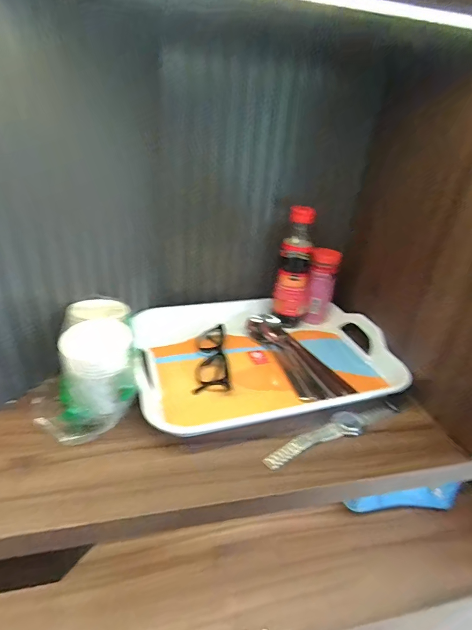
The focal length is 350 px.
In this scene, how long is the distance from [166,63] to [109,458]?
0.480m

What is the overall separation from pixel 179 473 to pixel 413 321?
490mm

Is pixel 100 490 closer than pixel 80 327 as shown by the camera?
Yes

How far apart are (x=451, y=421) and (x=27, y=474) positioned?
73.1 centimetres

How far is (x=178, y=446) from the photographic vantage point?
15.40 inches

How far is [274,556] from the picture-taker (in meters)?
0.705

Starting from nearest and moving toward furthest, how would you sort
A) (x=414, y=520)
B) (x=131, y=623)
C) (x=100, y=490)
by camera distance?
(x=100, y=490)
(x=131, y=623)
(x=414, y=520)

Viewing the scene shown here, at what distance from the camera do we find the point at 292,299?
1.952 feet

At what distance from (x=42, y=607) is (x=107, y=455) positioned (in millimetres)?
430

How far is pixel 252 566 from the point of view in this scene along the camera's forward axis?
0.686 metres

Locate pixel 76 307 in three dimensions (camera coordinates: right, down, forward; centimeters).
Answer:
(-20.2, -0.9, 44.7)

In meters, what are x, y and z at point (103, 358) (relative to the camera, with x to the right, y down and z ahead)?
(-0.142, 0.047, 0.377)

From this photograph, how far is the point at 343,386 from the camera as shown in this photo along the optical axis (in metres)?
0.493

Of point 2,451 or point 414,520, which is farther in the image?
point 414,520

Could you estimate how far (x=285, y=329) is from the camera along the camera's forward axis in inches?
24.75

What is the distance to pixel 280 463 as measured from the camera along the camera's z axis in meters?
0.387

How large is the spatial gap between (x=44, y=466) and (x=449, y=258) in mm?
559

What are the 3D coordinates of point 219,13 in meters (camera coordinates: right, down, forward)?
(-0.020, -0.363, 0.426)

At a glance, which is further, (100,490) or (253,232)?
(253,232)

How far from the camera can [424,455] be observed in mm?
417

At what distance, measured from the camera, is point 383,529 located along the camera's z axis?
2.437 ft

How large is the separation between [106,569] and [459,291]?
75.2 cm

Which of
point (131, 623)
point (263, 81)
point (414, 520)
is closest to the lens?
point (263, 81)
